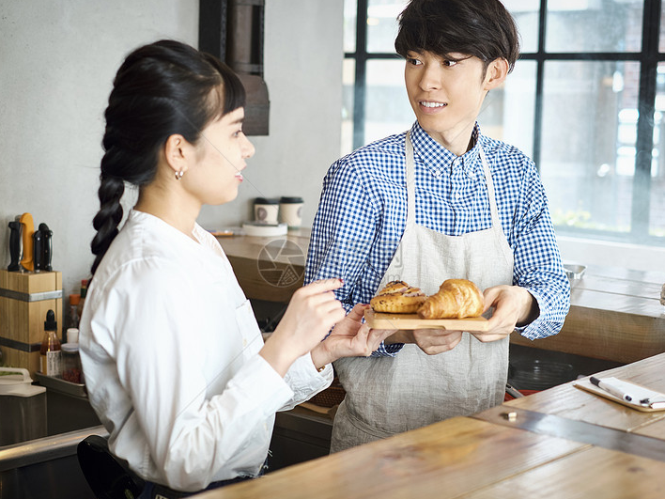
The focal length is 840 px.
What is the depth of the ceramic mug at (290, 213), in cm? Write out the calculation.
Opposite edges: (291, 196), (291, 227)
Real size ≈ 13.4 cm
Apparent size = 227 - 196 = 31 px
Depth = focal length * real size / apparent size = 840 * 13.4 / 31 = 363.1 cm
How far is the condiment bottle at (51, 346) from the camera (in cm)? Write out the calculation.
Opposite edges: (53, 310), (44, 374)
Real size ≈ 20.2 cm
Apparent size = sqrt((53 - 44)^2 + (374 - 310)^2) = 65 px
Depth = focal length * real size / apparent size = 840 * 20.2 / 65 = 261.0 cm
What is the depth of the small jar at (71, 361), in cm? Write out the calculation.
Opposite edges: (69, 343), (72, 382)
Real size ≈ 12.6 cm
Apparent size = sqrt((72 - 69)^2 + (382 - 343)^2) = 39 px
Depth = focal length * real size / apparent size = 840 * 12.6 / 39 = 271.4 cm
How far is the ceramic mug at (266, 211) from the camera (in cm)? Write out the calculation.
Opposite edges: (266, 197), (266, 224)
Real size ≈ 11.3 cm
Apparent size = 224 - 197 = 27 px
Depth = focal length * real size / apparent size = 840 * 11.3 / 27 = 351.6 cm
